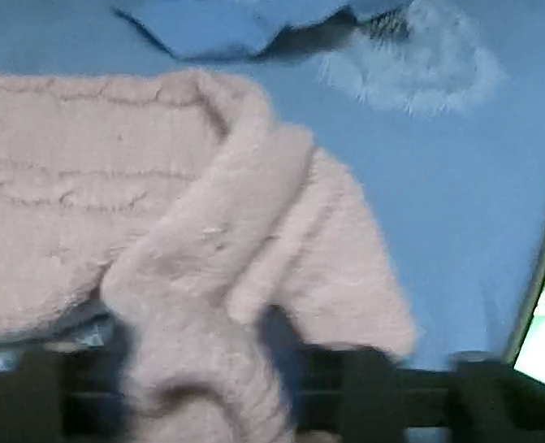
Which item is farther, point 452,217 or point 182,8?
point 182,8

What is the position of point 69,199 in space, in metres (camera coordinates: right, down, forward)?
(-0.067, -0.007, 0.191)

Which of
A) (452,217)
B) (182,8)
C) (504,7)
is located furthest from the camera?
(504,7)

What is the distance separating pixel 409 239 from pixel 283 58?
11.2cm

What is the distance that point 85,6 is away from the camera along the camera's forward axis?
282 millimetres

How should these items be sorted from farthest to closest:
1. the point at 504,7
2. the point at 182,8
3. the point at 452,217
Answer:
1. the point at 504,7
2. the point at 182,8
3. the point at 452,217

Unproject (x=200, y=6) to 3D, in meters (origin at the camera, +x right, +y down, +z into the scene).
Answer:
(-0.032, -0.100, 0.266)

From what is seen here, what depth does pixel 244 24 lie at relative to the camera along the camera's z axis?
26.6 cm

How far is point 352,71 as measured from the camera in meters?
0.278

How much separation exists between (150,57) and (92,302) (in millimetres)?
131

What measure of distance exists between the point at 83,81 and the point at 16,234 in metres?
0.083

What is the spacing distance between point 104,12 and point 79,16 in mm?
13

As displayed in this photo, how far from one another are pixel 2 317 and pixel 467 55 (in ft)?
0.866

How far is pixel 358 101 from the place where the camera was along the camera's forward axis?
263 mm

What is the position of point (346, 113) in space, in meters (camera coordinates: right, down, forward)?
(0.032, -0.046, 0.256)

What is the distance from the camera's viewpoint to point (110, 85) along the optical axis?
0.763 feet

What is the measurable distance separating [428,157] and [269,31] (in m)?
0.093

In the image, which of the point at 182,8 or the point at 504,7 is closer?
the point at 182,8

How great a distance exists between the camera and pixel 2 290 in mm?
161

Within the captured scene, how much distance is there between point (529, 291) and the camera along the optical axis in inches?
7.94

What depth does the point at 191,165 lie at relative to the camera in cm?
21.1

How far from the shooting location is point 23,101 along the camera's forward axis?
22.1 centimetres
